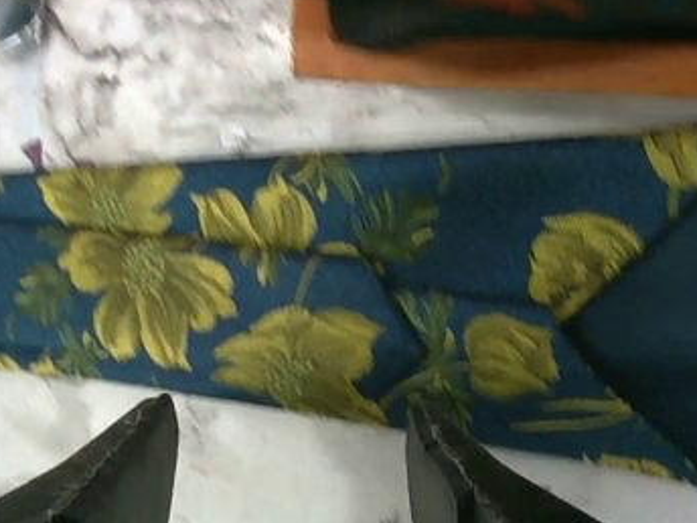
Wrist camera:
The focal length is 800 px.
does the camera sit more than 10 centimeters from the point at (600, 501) yep
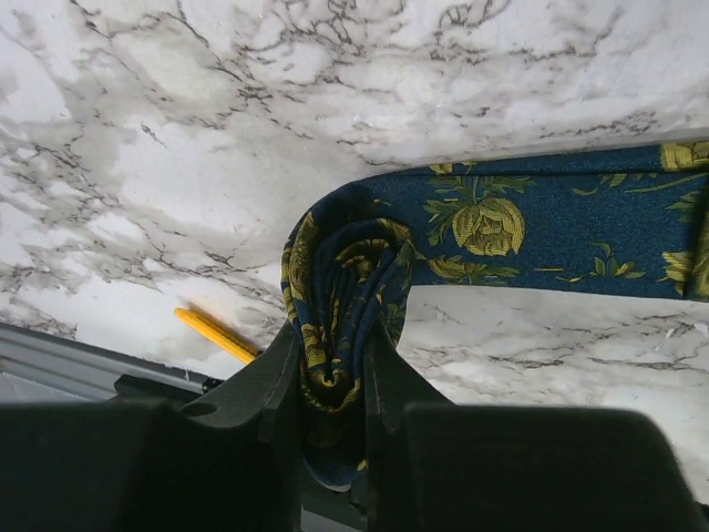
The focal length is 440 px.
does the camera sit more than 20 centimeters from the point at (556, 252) nope
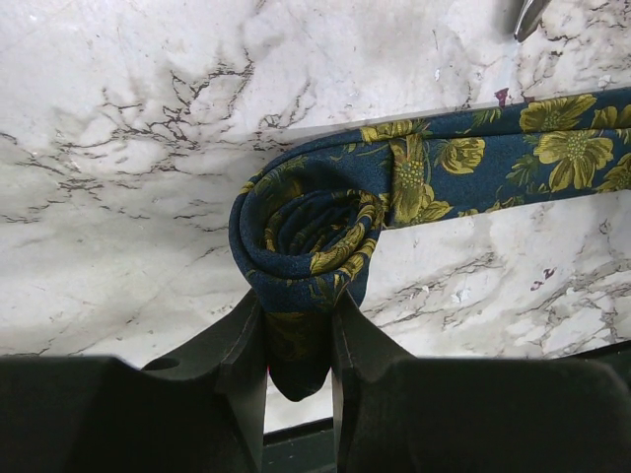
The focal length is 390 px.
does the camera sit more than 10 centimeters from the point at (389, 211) yep
